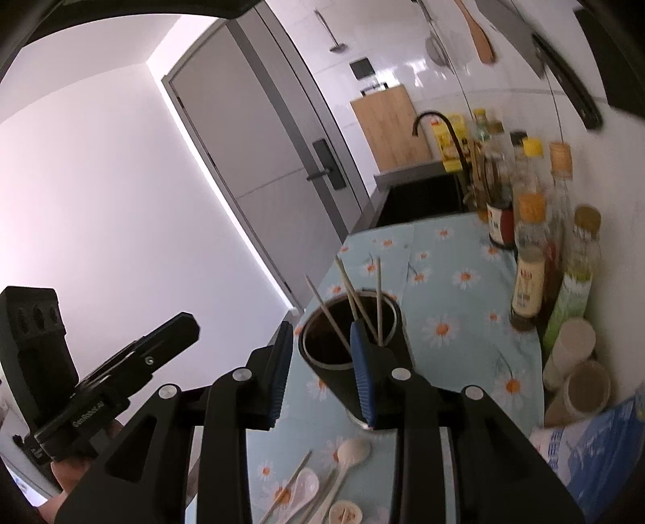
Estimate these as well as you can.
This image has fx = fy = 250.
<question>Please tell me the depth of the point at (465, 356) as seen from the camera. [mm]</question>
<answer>I'd say 299 mm.</answer>
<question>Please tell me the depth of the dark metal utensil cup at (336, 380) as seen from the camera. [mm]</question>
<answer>I'd say 213 mm.</answer>
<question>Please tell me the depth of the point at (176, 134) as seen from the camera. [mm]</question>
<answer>I'd say 1296 mm.</answer>
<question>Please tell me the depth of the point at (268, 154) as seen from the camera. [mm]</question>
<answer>I'd say 1276 mm.</answer>
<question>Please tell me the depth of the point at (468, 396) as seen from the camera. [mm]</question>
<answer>I'd say 62 mm.</answer>
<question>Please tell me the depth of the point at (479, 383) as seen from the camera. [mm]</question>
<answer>I'd say 253 mm.</answer>
